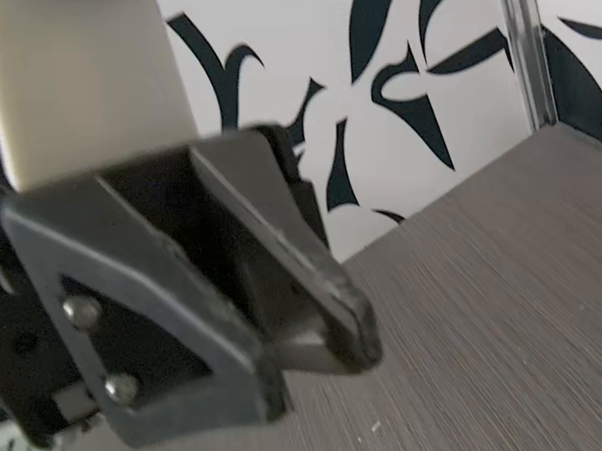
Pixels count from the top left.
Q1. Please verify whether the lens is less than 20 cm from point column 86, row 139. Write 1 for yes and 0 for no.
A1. 1

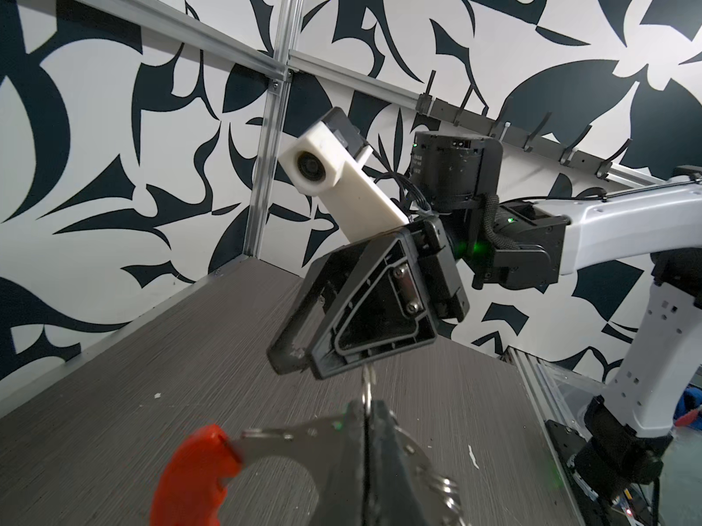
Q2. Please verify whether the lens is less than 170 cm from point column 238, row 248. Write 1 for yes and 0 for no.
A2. 1

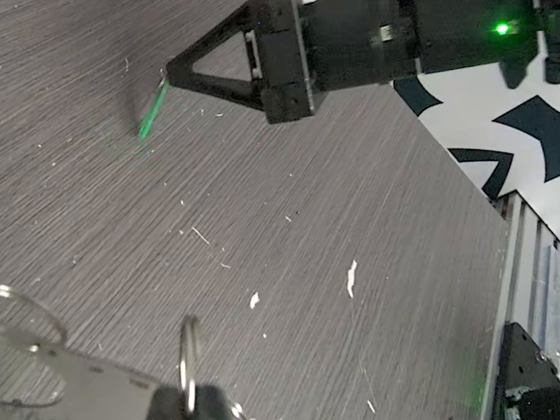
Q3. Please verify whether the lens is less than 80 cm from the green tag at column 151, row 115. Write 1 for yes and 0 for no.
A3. 1

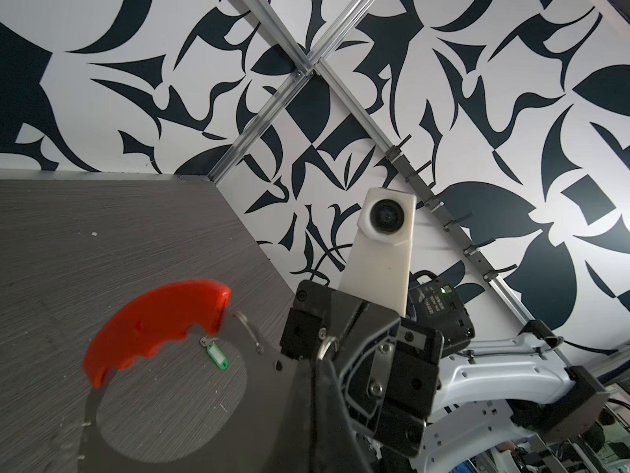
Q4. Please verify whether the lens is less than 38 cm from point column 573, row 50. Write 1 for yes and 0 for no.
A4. 0

